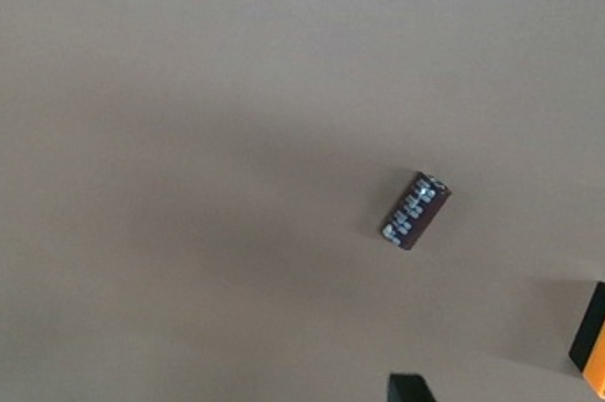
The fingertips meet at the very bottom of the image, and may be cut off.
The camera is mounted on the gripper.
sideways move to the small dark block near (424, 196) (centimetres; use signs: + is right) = +16.5
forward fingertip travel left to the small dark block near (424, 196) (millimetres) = 389
